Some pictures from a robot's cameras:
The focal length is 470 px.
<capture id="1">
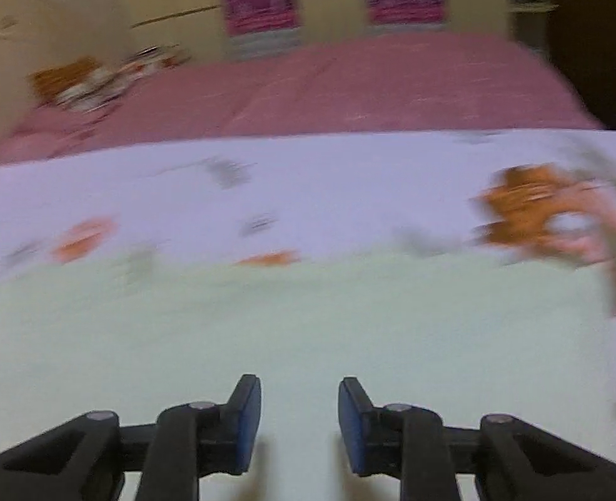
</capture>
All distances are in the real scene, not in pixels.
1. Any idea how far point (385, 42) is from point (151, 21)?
about 1.40 m
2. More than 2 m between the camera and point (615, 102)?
yep
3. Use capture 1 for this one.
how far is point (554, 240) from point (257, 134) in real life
about 0.90 m
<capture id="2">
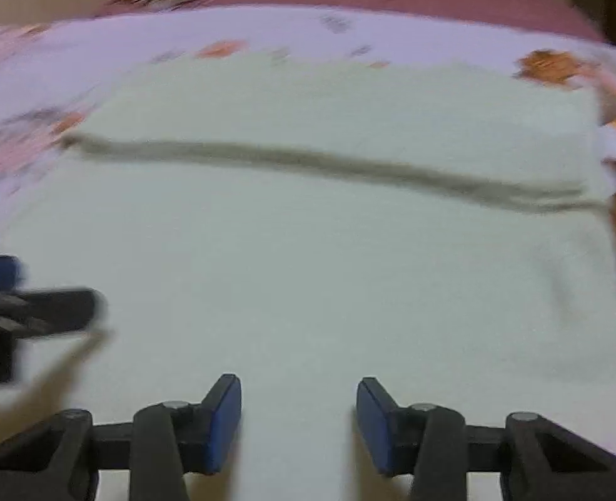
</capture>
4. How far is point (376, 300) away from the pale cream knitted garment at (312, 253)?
about 0.04 m
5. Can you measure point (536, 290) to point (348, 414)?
about 0.10 m
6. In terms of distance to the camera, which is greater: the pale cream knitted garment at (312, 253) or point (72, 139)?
point (72, 139)
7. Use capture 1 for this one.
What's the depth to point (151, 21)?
about 2.29 m
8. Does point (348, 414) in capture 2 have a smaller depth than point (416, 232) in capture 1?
yep
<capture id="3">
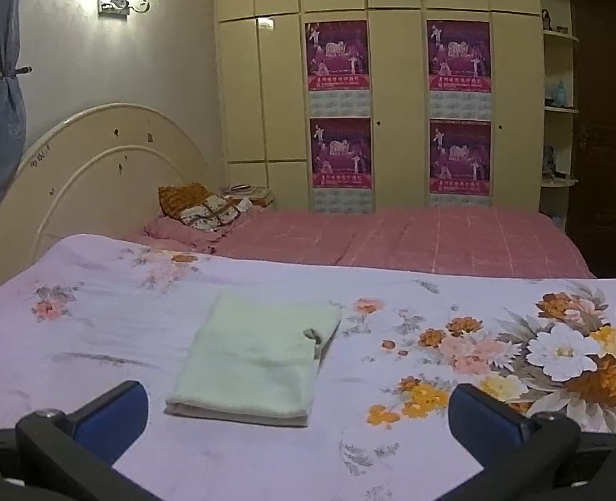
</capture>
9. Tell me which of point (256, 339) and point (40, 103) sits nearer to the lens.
point (256, 339)
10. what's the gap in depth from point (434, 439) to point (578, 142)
about 2.51 m
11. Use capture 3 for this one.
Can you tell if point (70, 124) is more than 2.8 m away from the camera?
nope
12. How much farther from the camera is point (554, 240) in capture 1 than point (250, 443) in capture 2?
0.10 m
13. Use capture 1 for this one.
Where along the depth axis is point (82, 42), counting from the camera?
about 1.89 m
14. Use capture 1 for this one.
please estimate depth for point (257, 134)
about 1.08 m
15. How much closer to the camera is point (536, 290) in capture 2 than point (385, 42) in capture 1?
1.50 m
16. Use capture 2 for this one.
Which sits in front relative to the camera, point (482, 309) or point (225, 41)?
point (482, 309)
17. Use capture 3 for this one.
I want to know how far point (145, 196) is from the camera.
about 2.12 m
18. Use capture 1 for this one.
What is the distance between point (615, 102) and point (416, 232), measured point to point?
about 3.04 m
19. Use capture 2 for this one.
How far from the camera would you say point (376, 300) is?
about 0.20 m
